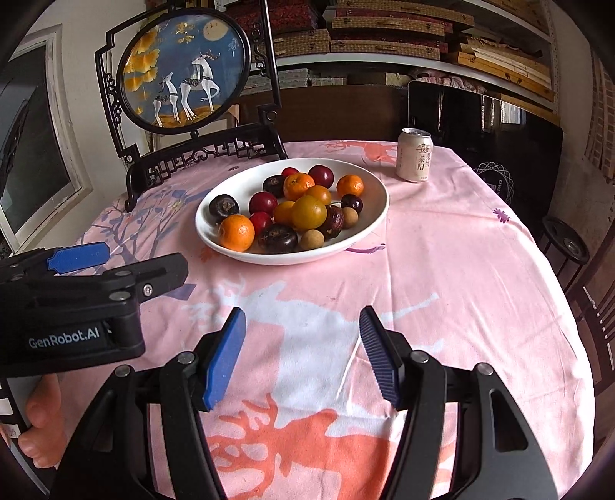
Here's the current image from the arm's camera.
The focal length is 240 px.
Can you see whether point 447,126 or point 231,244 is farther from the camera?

point 447,126

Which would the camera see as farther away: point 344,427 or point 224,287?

point 224,287

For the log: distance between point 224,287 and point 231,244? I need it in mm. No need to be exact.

44

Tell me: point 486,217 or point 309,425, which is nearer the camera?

point 309,425

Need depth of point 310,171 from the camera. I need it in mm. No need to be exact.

338

